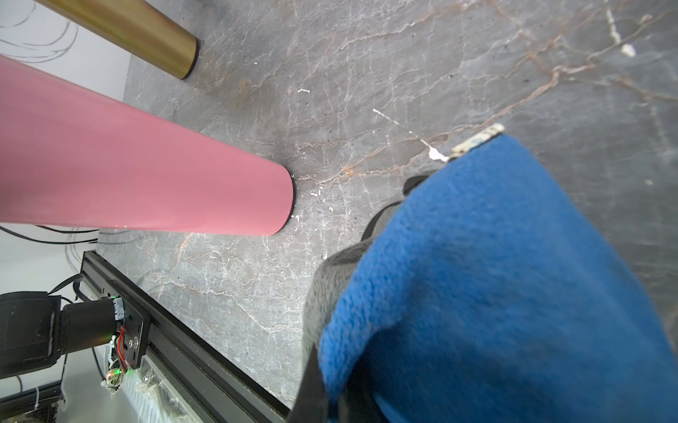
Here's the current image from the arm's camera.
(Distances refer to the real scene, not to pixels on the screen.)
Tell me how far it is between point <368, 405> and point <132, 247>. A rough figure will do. ~49 centimetres
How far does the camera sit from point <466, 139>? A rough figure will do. ~14 centimetres
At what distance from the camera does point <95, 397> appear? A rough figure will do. ~41 centimetres
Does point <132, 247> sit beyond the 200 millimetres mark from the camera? yes
